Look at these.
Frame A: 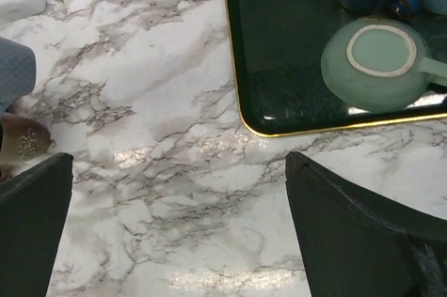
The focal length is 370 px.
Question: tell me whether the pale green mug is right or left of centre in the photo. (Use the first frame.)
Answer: Right

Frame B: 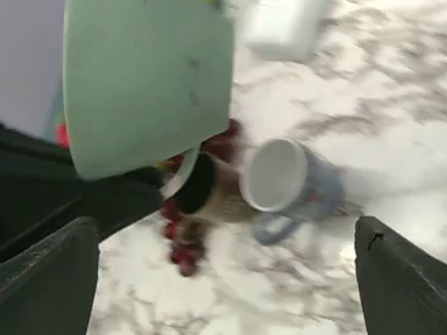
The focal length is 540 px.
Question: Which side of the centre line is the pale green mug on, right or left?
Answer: Left

